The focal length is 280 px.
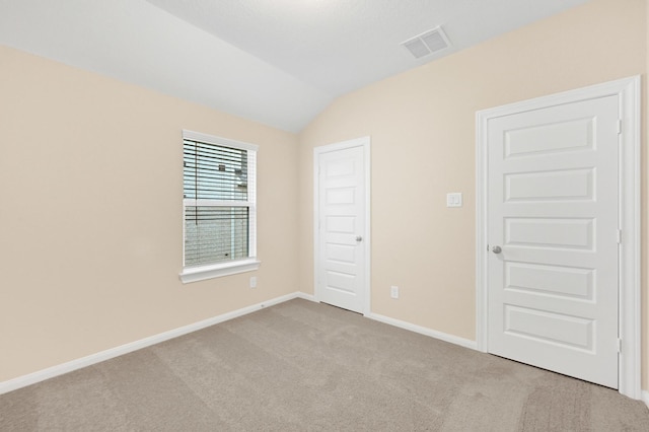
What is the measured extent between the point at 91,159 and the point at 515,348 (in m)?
3.85

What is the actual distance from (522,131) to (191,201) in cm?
316

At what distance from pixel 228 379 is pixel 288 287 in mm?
1907

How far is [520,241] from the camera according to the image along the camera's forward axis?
90.5 inches

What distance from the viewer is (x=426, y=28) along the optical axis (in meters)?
2.28

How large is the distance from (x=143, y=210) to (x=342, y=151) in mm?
2264

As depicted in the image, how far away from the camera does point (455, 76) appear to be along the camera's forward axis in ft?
8.57

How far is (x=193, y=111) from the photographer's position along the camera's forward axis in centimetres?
295

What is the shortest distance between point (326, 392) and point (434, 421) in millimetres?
699

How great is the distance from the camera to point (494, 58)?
7.89ft

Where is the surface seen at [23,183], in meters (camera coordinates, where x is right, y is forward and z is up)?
(-2.19, 2.03, 0.24)

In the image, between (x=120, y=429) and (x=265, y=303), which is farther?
(x=265, y=303)

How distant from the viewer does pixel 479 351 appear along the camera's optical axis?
8.11 ft

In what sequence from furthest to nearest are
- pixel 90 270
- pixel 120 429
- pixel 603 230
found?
pixel 90 270
pixel 603 230
pixel 120 429

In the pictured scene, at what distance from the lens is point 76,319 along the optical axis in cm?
225

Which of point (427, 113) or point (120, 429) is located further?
point (427, 113)

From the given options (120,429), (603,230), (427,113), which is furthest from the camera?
(427,113)

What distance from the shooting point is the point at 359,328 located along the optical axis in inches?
118

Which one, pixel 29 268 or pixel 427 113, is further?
pixel 427 113

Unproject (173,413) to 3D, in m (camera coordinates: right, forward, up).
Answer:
(-0.94, 1.74, -1.23)

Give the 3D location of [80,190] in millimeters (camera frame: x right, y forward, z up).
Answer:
(-1979, 2268, 210)

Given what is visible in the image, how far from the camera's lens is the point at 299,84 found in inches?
126

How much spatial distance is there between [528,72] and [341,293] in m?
2.91
